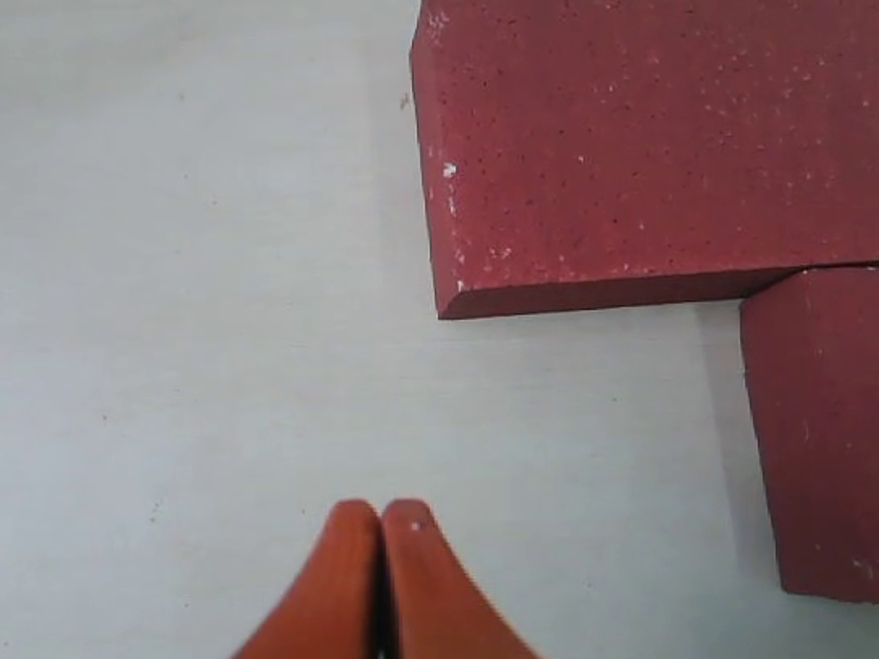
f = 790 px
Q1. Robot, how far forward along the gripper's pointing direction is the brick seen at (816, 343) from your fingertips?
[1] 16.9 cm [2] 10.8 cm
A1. [1] 16.9 cm

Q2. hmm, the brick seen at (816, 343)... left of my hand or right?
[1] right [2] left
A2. [1] right

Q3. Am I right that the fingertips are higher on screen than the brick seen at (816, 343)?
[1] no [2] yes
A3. [1] no

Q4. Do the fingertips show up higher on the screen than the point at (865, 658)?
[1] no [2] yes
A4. [2] yes

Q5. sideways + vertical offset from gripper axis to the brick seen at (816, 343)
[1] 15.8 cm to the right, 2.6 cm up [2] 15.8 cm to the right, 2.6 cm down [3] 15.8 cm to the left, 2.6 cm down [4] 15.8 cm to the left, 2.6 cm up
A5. [2] 15.8 cm to the right, 2.6 cm down

